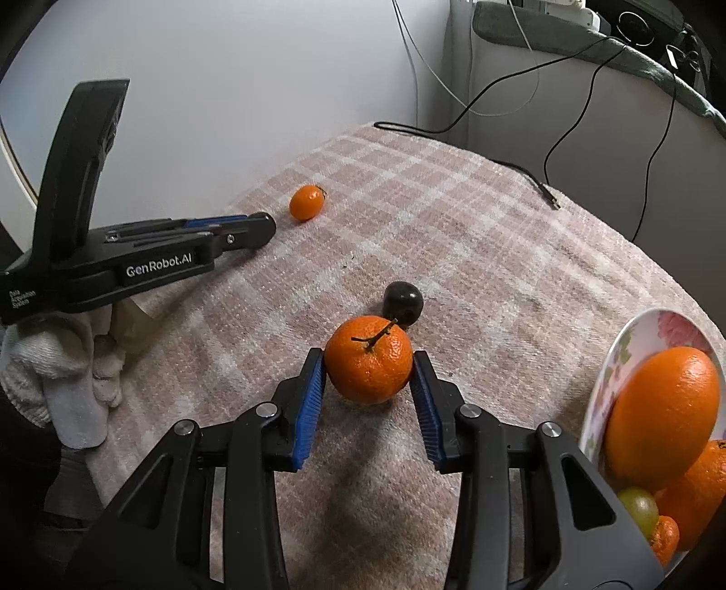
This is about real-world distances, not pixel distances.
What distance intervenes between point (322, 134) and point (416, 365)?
29.9cm

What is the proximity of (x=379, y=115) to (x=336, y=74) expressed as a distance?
0.106 meters

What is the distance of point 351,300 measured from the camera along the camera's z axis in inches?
6.36

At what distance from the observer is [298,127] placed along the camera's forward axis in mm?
272

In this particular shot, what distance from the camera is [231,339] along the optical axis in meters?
0.151

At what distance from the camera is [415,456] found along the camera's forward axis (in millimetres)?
109

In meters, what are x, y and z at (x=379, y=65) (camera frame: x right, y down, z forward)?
(0.020, -0.299, 0.291)

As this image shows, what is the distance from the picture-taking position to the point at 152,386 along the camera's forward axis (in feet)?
0.439

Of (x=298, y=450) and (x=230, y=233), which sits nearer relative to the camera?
(x=298, y=450)

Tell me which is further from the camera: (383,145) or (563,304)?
(383,145)

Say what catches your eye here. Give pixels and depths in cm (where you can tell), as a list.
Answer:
- green grape (638,506)
- black cable (546,194)
- flowered plate (635,345)
- stemmed mandarin (369,366): 10.0 cm

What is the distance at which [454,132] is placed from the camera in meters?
0.491

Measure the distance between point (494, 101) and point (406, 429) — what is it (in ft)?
1.707

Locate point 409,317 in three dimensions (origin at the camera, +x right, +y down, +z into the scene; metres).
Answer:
(0.023, 0.015, 0.142)

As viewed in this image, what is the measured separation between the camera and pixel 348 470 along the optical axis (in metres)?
0.107

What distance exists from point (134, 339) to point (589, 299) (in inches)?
12.78

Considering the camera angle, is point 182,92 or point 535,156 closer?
point 182,92

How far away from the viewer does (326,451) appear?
0.113 m
